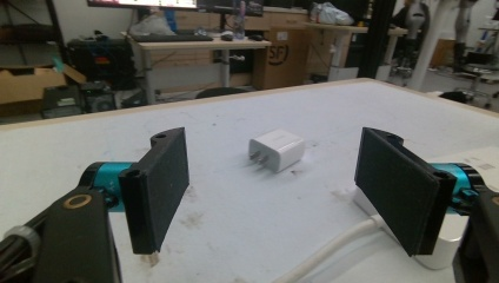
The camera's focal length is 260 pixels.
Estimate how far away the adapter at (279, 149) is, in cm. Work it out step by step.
True span ~ 6.2 cm
Edge pixels: (253, 160), (303, 140)
Span in pixels = sqrt((303 - 253)**2 + (160 - 140)**2) = 54 px
Depth = focal length * true span / span in pixels = 260 * 6.2 / 54 = 29.9 cm
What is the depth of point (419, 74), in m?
2.21
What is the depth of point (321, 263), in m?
0.18
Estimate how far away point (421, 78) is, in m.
2.22
